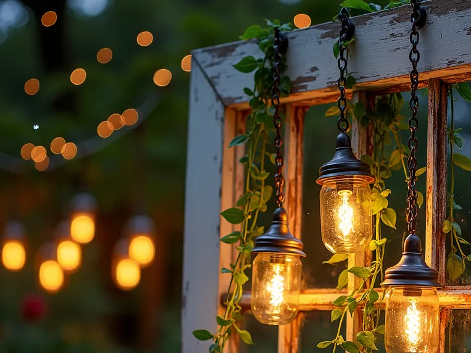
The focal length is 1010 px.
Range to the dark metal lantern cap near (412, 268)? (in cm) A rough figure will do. The camera sees the dark metal lantern cap near (412, 268) at a depth of 150 centimeters.
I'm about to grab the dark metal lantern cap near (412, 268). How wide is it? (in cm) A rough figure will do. A grasp on the dark metal lantern cap near (412, 268) requires a jaw opening of about 8 centimeters.
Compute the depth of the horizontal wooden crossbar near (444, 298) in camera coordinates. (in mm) The horizontal wooden crossbar near (444, 298) appears at a camera distance of 1596 millimeters.
